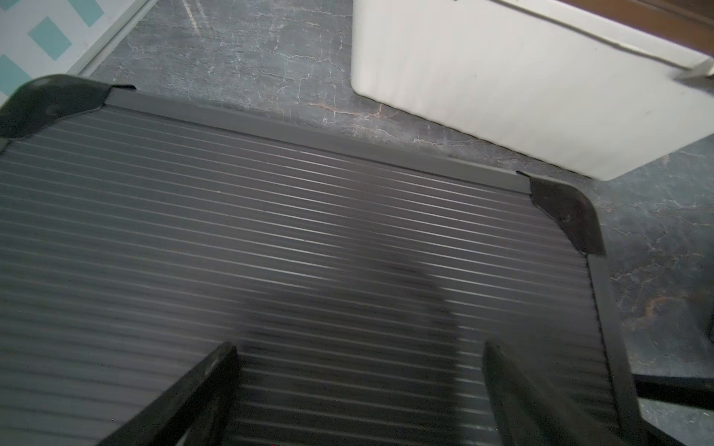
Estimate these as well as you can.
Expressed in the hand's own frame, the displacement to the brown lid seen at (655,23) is 17.5 cm right, 11.7 cm up and 11.8 cm forward.
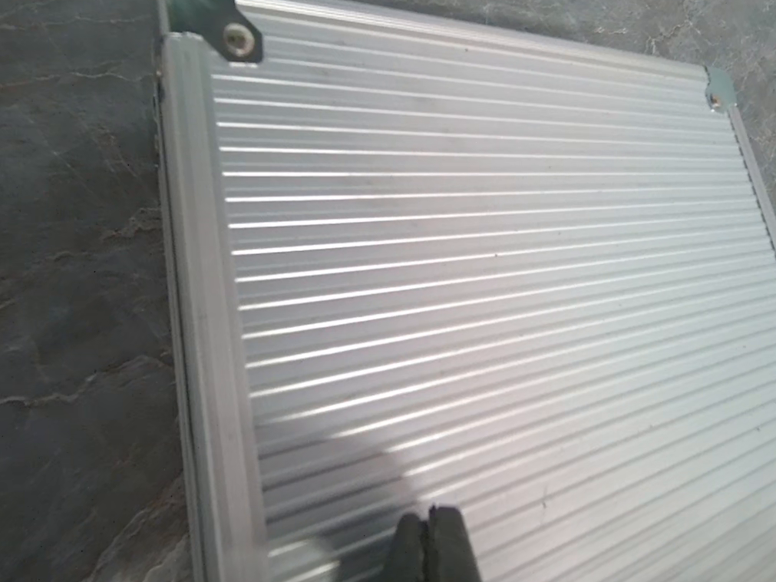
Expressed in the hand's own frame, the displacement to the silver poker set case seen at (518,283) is 2.4 cm right, 2.3 cm up and 5.0 cm forward.
